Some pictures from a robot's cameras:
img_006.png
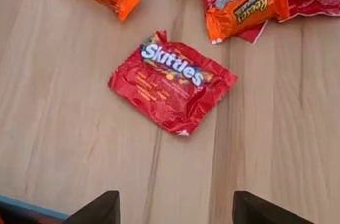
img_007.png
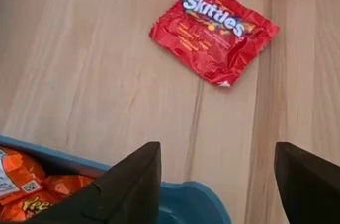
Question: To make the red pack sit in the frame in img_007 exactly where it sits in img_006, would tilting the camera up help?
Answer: yes

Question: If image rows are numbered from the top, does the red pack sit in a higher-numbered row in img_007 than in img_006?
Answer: no

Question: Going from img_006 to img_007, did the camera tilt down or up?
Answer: down

